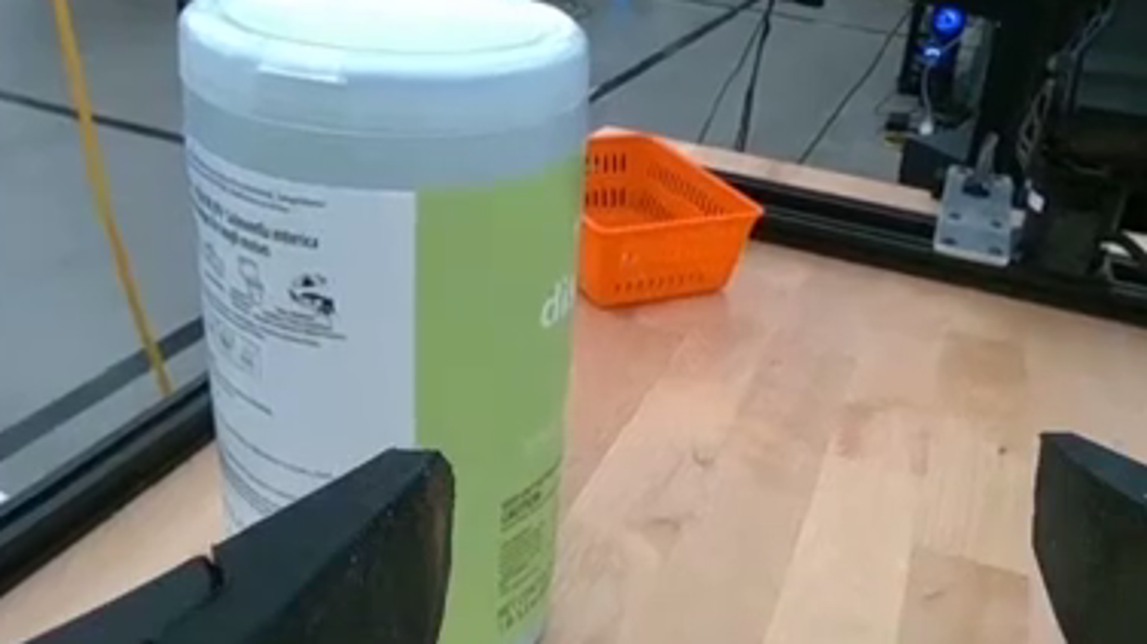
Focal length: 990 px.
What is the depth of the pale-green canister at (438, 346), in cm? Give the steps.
Real size: about 10.0 cm
Endpoints: (205, 346), (568, 346)
Size in pixels = 568 - 205 = 363 px
Depth = focal length * real size / size in pixels = 990 * 10.0 / 363 = 27.3 cm
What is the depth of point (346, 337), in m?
0.248
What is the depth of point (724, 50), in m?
4.331
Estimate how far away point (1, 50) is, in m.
3.676
